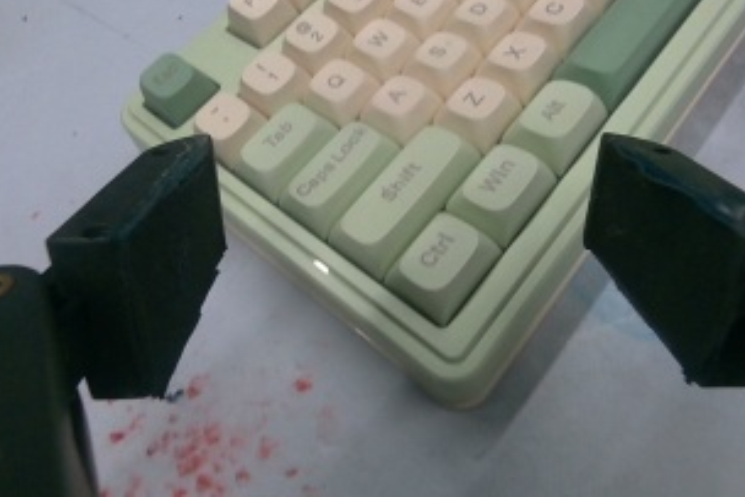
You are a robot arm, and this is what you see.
Panning a tight window horizontally from the green space bar located at 606,62 toward the Ctrl key located at 444,265: is that a pan to the left or right?
=> left
Packing a shelf left to right in the order shown in the photo, does the green space bar located at 606,62 go in after or before the Ctrl key located at 444,265?
=> after
Starting a slow downward pan at the top of the picture, which would a viewer see before the other: the green space bar located at 606,62 or the Ctrl key located at 444,265?
=> the green space bar
